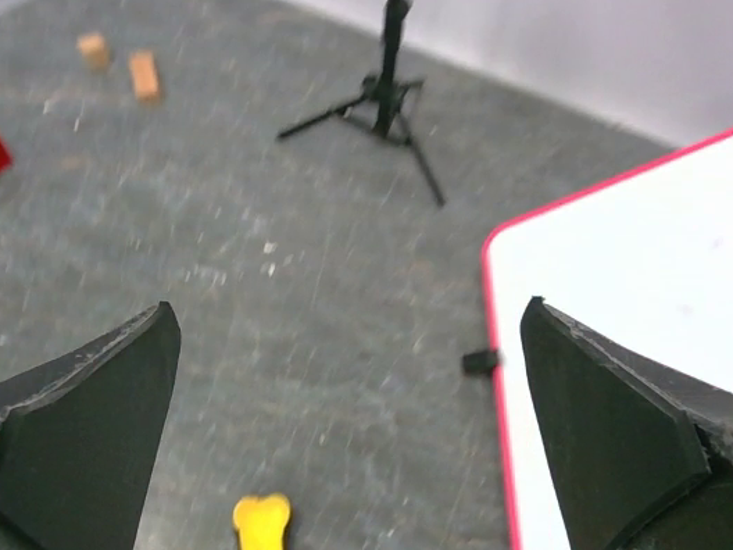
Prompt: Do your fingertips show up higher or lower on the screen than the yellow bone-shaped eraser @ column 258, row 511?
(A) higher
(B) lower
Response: A

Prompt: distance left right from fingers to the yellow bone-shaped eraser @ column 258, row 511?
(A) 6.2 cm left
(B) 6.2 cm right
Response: A

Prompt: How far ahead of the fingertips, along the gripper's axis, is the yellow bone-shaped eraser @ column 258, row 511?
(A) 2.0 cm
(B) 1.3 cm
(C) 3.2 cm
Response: C

